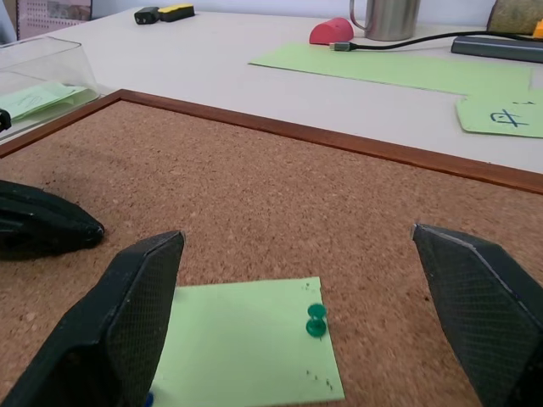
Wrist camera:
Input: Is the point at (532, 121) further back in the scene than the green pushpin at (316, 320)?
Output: yes
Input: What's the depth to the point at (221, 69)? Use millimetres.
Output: Estimated at 401 mm.
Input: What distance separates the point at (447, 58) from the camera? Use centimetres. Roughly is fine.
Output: 38 cm or so.
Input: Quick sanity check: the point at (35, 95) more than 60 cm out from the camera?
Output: no
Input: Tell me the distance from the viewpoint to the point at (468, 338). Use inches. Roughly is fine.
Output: About 3 in from the camera.
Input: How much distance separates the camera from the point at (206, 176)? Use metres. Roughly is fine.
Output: Close to 0.21 m.
